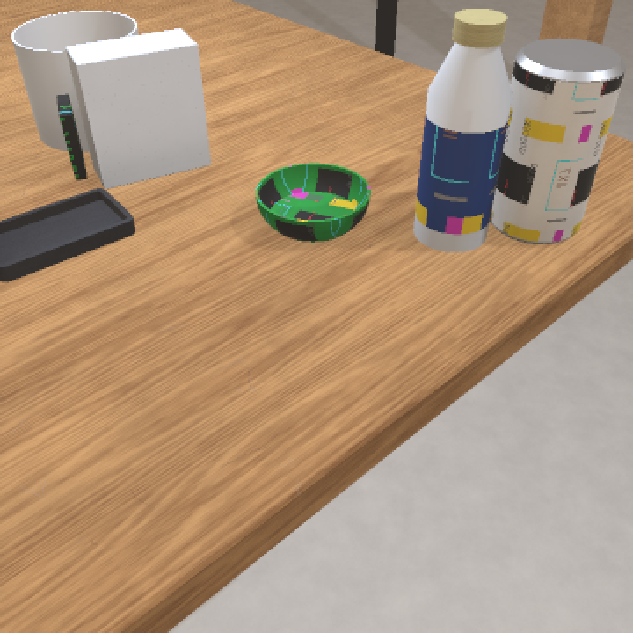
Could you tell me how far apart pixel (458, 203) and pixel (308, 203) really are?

about 12 cm

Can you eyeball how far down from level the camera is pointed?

about 40°

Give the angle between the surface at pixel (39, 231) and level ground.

about 1°

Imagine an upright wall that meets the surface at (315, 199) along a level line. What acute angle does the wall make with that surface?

about 88°

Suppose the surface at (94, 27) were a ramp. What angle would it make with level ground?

about 90°

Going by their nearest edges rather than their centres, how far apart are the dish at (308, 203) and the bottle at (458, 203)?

about 3 cm

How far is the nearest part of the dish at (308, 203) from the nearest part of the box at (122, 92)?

about 8 cm

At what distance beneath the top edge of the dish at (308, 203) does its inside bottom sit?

about 2 cm

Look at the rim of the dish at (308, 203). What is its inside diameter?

about 8 cm

